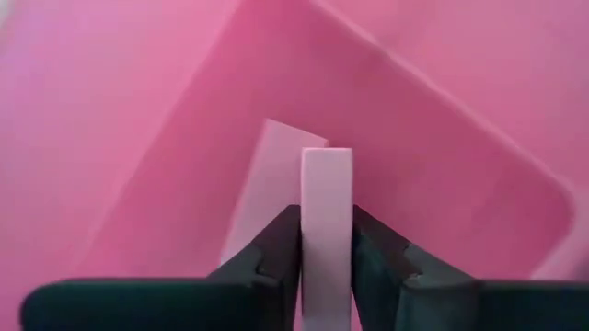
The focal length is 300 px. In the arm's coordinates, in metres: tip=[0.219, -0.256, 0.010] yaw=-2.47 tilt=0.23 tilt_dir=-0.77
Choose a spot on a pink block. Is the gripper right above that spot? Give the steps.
Pink block: at (327, 211)
Spot straight below the gripper: (324, 220)
Error right in the picture: about -0.001 m
Error up in the picture: about 0.011 m
Picture right, in the arm's axes = (cos(yaw), sin(yaw)) = (cos(-2.47), sin(-2.47)) = (-0.783, -0.622)
Picture up, in the arm's axes = (-sin(yaw), cos(yaw)) = (0.622, -0.783)
Move = error right * picture right + error up * picture up = -0.001 * (-0.783, -0.622) + 0.011 * (0.622, -0.783) = (0.008, -0.008) m
Goal = tip + move = (0.219, -0.256) + (0.008, -0.008) = (0.227, -0.264) m
Distance to move = sqrt(0.008^2 + (-0.008)^2) = 0.011 m
Lined up (within 0.02 m)? 0.011 < 0.02, so yes
